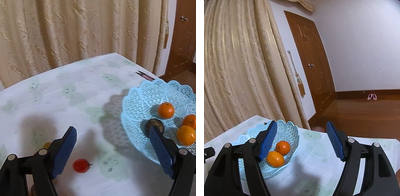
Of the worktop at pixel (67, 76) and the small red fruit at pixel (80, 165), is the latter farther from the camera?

No.

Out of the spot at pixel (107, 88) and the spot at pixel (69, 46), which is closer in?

spot at pixel (107, 88)

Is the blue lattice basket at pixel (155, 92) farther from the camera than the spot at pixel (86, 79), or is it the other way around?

spot at pixel (86, 79)

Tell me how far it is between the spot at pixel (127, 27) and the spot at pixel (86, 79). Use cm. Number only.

55.6

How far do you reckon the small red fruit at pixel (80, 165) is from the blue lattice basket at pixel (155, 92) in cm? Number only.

23.0

